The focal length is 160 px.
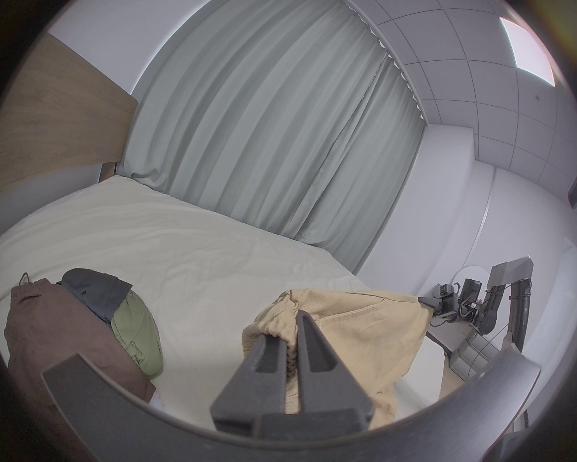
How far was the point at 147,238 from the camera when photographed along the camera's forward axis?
16.10 inches

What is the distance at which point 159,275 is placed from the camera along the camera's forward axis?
0.328m

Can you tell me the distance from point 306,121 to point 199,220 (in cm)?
104.2

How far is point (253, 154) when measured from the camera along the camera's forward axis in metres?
1.022

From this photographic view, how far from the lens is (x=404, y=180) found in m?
1.844

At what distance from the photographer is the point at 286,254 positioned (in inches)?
38.98

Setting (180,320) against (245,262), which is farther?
(245,262)

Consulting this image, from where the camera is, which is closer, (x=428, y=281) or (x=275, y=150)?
(x=275, y=150)

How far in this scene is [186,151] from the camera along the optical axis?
812 millimetres

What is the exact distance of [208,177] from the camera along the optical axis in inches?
37.44

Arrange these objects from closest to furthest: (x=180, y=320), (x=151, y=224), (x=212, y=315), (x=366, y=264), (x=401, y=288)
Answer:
(x=180, y=320) → (x=212, y=315) → (x=151, y=224) → (x=401, y=288) → (x=366, y=264)

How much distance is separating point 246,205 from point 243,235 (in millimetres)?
342

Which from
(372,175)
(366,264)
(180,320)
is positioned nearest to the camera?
(180,320)

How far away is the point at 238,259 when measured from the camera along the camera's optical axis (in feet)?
2.104

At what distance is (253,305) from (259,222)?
896mm

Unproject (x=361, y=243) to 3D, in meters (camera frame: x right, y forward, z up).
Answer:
(0.943, 1.911, -0.159)

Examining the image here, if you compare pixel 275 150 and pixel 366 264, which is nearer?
pixel 275 150

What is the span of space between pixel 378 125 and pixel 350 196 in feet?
2.782

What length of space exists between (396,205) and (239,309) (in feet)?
7.665

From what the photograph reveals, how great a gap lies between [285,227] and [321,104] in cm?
109.9

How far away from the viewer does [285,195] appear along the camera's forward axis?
1.273 meters

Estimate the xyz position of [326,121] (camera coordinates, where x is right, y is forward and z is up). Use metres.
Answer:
(0.315, 1.114, 0.921)

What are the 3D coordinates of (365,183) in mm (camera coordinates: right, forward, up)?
(842, 1556, 522)
